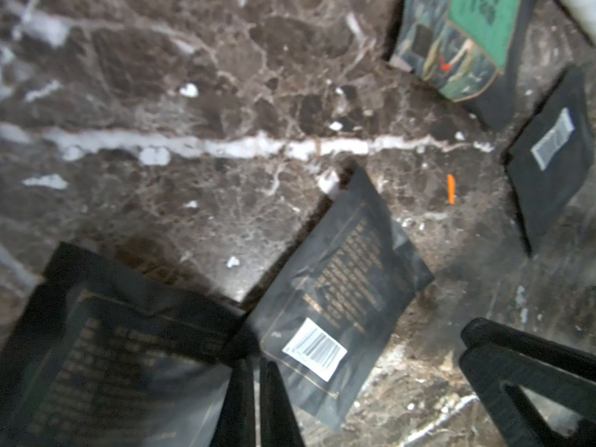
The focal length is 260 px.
- Would 'it's to the left of the barcoded sachet at (333, 313)' be a correct hint for locating the black sachet at (100, 361) in this photo?
- yes
- For someone opposite the camera, to bring the black sachet at (100, 361) closer to the barcoded sachet at (333, 313), should I say move it to your right or left?
- left
